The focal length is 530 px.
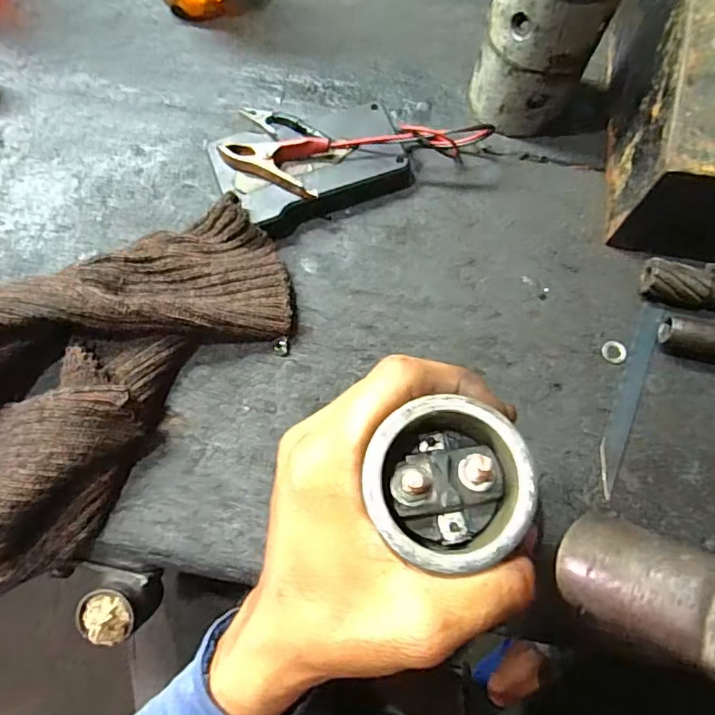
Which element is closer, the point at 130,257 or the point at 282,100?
the point at 130,257

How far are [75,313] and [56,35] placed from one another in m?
0.257

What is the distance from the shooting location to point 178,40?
39.0cm

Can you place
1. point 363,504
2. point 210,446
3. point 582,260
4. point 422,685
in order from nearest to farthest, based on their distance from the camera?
point 363,504 → point 210,446 → point 582,260 → point 422,685

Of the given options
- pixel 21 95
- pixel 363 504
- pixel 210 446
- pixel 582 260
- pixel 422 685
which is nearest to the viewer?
pixel 363 504

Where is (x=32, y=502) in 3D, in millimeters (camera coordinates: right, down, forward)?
(-156, 69, 253)

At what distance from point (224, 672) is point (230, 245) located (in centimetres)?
22.2

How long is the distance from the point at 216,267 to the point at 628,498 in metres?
0.267

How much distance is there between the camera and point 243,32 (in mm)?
393

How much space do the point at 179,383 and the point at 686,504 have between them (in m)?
0.293

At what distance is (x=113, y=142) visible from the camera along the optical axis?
1.180ft

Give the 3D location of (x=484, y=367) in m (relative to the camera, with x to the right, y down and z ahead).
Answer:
(0.075, 0.006, 0.312)

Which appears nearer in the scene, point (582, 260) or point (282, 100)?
point (582, 260)

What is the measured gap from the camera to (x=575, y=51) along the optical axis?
0.982 feet

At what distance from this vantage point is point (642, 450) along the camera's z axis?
0.299m

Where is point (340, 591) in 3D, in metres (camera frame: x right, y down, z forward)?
(-0.006, 0.082, 0.185)

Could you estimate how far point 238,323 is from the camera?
300mm

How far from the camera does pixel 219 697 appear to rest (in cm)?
21.4

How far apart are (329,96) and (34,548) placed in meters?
0.332

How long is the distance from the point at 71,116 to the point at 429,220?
25.8cm

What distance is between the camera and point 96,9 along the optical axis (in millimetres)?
397

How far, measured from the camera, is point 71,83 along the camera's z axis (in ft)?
1.241

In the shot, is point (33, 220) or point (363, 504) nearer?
point (363, 504)
